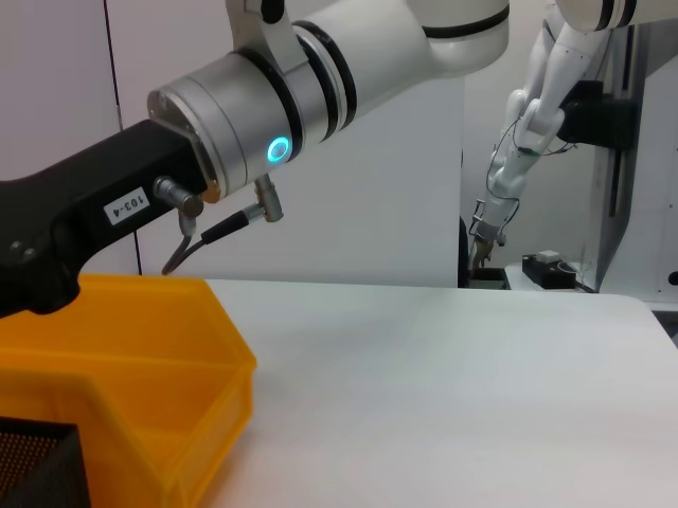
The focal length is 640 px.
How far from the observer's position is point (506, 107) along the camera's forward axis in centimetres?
214.8

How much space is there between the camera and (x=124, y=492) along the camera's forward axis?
13.33 inches

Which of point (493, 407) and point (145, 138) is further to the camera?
point (493, 407)

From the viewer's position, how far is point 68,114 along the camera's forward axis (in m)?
0.684

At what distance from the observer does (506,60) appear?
2309mm

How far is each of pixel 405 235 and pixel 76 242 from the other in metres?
0.506

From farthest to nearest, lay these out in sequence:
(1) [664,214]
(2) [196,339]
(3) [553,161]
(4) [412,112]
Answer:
(3) [553,161]
(1) [664,214]
(4) [412,112]
(2) [196,339]

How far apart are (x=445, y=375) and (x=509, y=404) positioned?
65mm

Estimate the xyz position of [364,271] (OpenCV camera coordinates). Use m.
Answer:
(0.040, 0.018, 0.789)

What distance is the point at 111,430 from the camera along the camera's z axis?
0.327 metres

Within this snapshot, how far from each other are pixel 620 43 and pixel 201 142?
1816 millimetres

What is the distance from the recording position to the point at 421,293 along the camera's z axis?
738 mm

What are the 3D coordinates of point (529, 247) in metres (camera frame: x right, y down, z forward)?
(0.735, -0.035, 2.416)

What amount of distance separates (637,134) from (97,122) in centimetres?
152.8

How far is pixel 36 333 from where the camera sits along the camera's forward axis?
18.83 inches

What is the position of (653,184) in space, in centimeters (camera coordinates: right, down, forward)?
(88.8, -20.0, 180.3)

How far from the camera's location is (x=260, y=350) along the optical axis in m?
0.615

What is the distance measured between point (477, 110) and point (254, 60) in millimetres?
2155

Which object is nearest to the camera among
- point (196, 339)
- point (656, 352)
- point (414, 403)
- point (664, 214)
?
point (196, 339)

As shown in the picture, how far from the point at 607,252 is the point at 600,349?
143.8cm

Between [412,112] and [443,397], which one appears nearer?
[443,397]

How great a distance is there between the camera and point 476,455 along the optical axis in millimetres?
450
